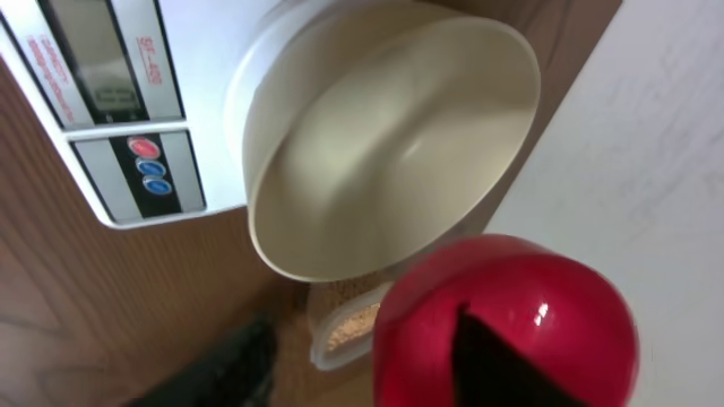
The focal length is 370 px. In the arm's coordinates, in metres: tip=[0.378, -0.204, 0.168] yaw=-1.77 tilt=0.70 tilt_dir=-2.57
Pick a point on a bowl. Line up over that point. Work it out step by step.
Bowl: at (385, 147)
Spot straight below the gripper: (361, 333)
Gap right in the image ≈ 0.094 m
Gap up in the image ≈ -0.092 m, ignoring height (the point only appears above the landing spot because of the viewpoint)
Image right, in the arm's axes = (cos(yaw), sin(yaw)) = (cos(-1.77), sin(-1.77)) = (-0.198, -0.980)
Image up, in the arm's axes = (-sin(yaw), cos(yaw)) = (0.980, -0.198)
Move = gap right × image right + gap up × image up = 0.094 × (-0.198, -0.980) + (-0.092) × (0.980, -0.198) = (-0.109, -0.074) m
Goal = tip + move = (0.378, -0.204) + (-0.109, -0.074) = (0.269, -0.278) m
Distance to move = √((-0.109)² + (-0.074)²) = 0.132 m
Lined up before moving (within 0.02 m)? 0.132 ≥ 0.02, so no
